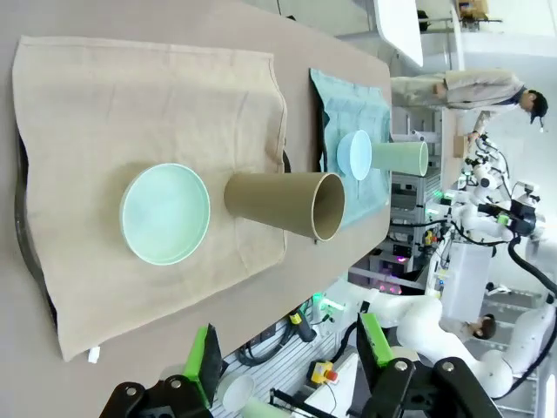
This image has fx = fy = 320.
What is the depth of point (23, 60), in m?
0.212
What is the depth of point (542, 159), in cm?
316.3
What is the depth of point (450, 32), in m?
2.845
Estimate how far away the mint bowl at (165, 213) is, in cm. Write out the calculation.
Physical size: about 11.9 cm
Edges: (164, 164), (164, 265)
Size in pixels = 265 - 164 = 101 px
Distance from the camera = focal length * physical size / size in pixels = 320 * 11.9 / 101 = 37.7 cm
